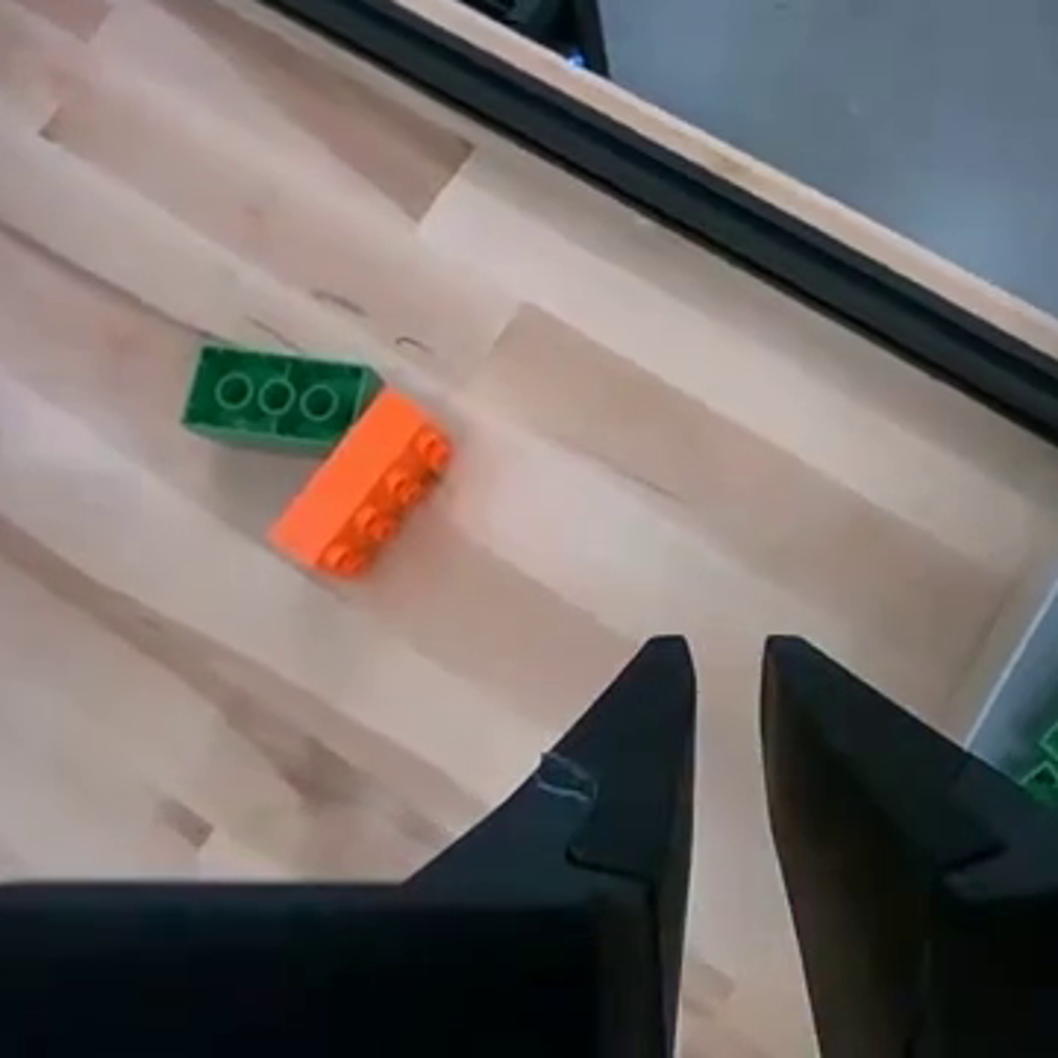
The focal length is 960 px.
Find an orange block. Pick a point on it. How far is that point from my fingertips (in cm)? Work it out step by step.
Where the fingertips would meet: pixel (747, 683), depth ≈ 10.9 cm
Orange block: pixel (380, 471), depth ≈ 32.1 cm
Forward = object depth - fingertip depth = 32.1 - 10.9 = 21.2 cm
Right of the fingertips ≈ -10.2 cm
Down from the fingertips ≈ -3.5 cm
Straight-line distance = sqrt(forward^2 + right^2 + down^2) = sqrt(21.2^2 + (-10.2)^2 + (-3.5)^2) = 23.8 cm
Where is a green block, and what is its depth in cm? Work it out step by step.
Position in the image: (277, 401)
Edge pixels: (192, 390), (358, 413)
Apparent size = sqrt((358 - 192)^2 + (413 - 390)^2) = 168 px
Real size ≈ 6.2 cm
Depth = focal length * real size / apparent size = 960 * 6.2 / 168 = 35.4 cm
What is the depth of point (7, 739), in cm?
34.2
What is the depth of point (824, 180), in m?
1.27
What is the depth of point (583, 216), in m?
0.37
